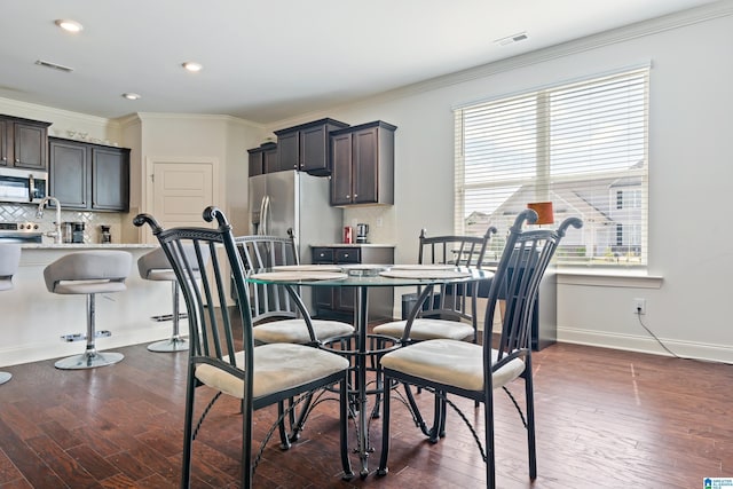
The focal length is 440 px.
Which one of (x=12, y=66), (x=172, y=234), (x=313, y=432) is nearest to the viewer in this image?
(x=172, y=234)

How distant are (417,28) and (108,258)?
300cm

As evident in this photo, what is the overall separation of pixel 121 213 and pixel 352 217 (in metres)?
3.57

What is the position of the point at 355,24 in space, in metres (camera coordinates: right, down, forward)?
(-0.09, -1.80, 3.60)

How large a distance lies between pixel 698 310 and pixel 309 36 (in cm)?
384

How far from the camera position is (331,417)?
7.37ft

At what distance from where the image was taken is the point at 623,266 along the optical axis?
3.73m

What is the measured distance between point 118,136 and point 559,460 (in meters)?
7.00

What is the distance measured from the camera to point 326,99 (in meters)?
5.44

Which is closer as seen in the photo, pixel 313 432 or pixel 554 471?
pixel 554 471

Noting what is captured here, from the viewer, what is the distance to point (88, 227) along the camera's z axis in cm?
623

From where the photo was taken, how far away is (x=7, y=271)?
2.75m

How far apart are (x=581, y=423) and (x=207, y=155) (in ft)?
18.6

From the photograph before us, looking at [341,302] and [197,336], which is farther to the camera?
[341,302]

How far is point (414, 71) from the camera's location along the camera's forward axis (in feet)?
15.0

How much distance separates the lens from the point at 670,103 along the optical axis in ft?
11.4

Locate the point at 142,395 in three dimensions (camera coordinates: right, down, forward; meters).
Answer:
(-1.31, 0.88, 2.57)

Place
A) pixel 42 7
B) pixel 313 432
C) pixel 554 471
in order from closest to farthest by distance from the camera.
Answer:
pixel 554 471 → pixel 313 432 → pixel 42 7

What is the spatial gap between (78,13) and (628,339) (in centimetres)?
513

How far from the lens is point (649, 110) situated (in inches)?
140

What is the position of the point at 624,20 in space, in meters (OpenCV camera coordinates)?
(2.07, -1.80, 3.52)

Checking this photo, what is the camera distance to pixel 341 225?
18.5 ft

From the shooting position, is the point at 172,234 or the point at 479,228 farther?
the point at 479,228
